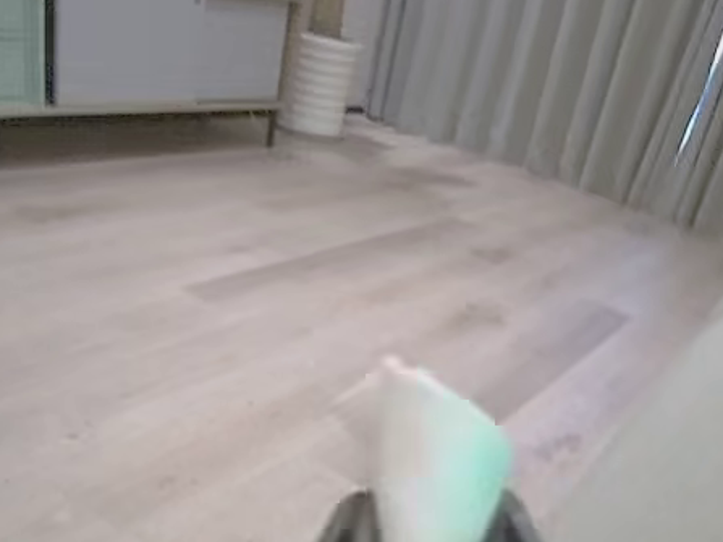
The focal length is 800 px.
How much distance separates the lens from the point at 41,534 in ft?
3.114

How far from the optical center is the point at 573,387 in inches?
62.74

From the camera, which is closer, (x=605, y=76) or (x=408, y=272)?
(x=408, y=272)

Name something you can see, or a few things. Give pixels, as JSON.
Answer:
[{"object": "jersey", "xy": [432, 452]}]

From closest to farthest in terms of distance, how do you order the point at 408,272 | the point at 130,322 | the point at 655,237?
the point at 130,322 → the point at 408,272 → the point at 655,237

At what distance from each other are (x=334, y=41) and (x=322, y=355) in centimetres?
190.1

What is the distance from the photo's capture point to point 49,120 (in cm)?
270.1

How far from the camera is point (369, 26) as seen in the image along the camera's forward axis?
3.804m

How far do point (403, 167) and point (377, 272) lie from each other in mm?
1211

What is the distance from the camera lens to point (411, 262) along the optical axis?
212.2 cm

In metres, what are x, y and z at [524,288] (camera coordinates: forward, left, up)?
(2.122, -0.430, -0.047)

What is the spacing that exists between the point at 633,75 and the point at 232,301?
2.262m

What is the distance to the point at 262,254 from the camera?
1.985m

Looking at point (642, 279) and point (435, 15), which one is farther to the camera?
point (435, 15)

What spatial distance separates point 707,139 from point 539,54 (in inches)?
30.76

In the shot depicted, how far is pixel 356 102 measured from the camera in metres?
3.974

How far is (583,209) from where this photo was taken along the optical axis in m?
3.101

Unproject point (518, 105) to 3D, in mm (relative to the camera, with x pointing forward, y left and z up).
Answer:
(3591, -673, 686)
